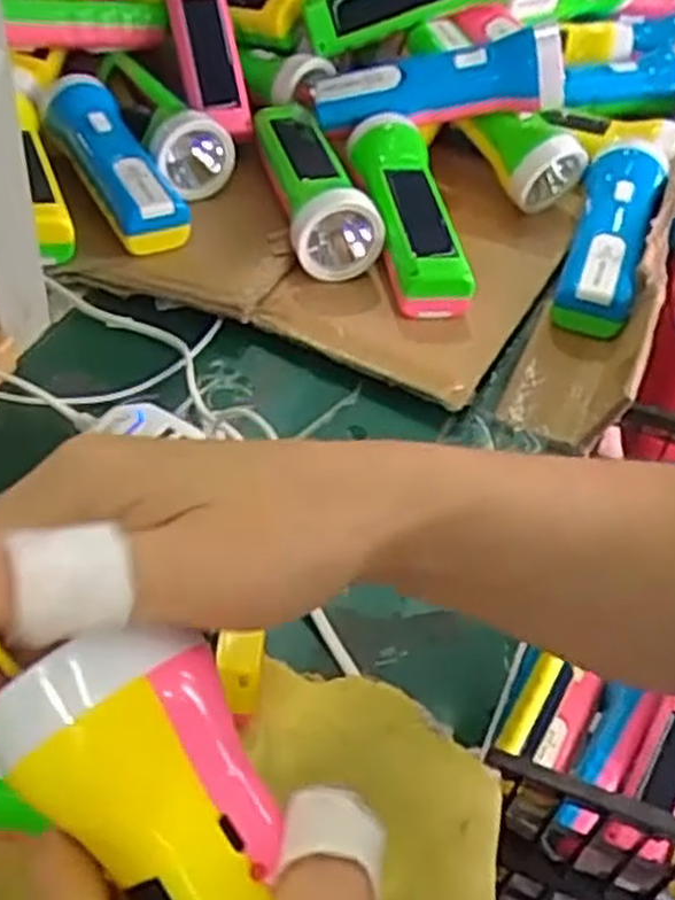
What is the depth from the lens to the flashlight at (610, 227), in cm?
58.0
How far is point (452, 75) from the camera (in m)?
0.59
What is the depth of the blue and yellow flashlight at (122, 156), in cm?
58.3
